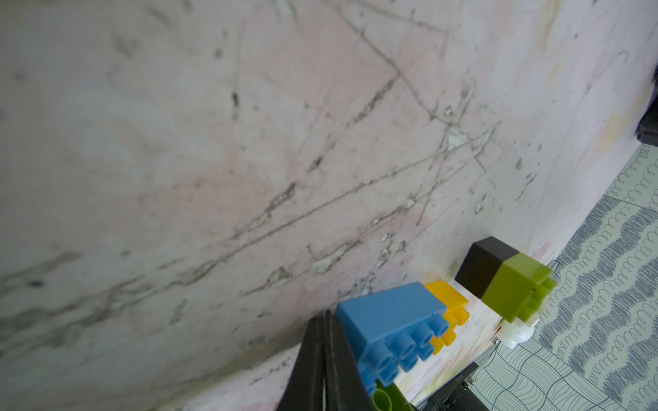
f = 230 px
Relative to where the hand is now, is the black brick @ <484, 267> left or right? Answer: That's right.
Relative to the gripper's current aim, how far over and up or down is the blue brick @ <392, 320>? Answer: 2.9cm to the right and 0.2cm up in the end effector's frame.
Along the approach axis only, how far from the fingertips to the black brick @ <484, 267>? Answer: 5.6cm in the pointing direction.
